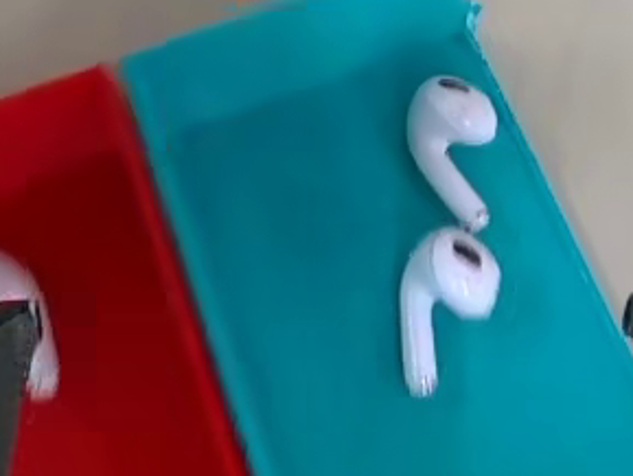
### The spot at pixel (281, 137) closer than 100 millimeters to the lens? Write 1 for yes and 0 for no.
0

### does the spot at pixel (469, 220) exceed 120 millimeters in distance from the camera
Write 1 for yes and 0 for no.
1

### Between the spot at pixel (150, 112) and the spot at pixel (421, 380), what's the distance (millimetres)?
106 millimeters

